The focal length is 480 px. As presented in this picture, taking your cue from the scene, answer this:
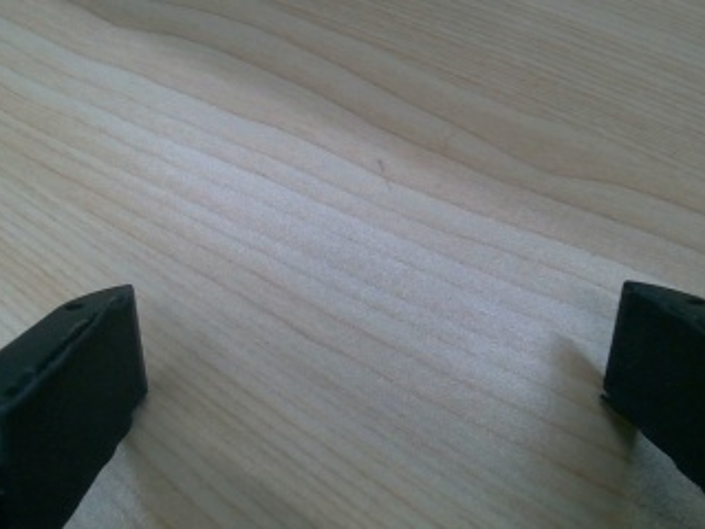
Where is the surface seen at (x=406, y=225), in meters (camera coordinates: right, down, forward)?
(0.012, -0.009, 0.113)

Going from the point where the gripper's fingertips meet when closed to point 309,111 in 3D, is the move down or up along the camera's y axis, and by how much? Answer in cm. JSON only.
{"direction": "up", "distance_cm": 4.8}

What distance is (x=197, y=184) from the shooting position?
11.6 centimetres

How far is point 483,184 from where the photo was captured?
11.9cm

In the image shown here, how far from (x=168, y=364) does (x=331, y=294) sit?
0.037 metres

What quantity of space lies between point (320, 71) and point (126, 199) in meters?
0.064

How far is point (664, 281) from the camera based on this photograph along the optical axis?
10.9cm

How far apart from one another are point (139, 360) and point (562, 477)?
0.266ft

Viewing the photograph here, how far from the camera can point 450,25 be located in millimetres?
146

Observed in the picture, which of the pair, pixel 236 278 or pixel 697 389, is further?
pixel 236 278

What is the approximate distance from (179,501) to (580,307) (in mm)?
89

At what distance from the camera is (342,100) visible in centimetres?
13.1

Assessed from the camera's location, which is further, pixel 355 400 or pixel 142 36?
pixel 142 36

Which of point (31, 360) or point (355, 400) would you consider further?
point (355, 400)

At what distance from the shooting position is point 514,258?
110 millimetres

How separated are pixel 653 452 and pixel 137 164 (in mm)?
129

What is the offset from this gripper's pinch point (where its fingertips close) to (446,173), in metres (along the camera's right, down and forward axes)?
(0.019, -0.029, 0.008)

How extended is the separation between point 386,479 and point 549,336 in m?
0.045

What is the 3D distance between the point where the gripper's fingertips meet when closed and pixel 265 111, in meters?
0.057

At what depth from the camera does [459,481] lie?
89 mm

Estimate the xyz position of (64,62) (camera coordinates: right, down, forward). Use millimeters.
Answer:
(-83, -58, 134)

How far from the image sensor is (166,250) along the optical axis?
10.8 cm

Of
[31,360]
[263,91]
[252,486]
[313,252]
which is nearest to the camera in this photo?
[31,360]

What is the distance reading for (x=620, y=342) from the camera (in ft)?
0.263

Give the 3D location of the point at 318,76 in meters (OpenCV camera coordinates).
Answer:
(-0.010, -0.053, 0.135)

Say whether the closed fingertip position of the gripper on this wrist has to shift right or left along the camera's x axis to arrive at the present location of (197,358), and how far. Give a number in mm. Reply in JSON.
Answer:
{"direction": "left", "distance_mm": 36}

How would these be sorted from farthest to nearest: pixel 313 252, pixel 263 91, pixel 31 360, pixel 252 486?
pixel 263 91, pixel 313 252, pixel 252 486, pixel 31 360
